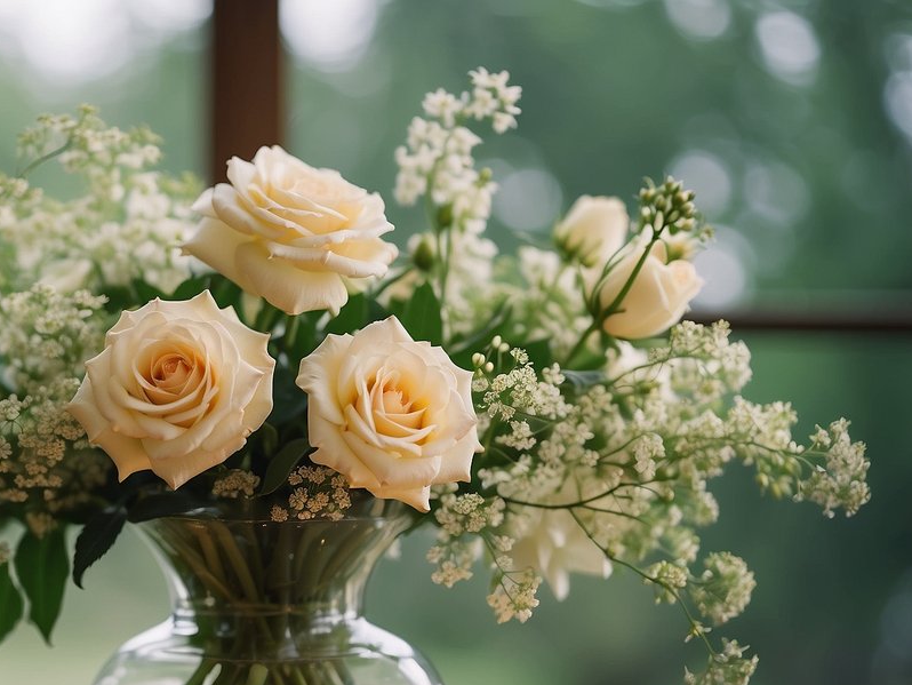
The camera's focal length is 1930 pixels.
How long is the cream rose at [292, 232], as best you can tell? Report lengths in inches.
Answer:
3.9
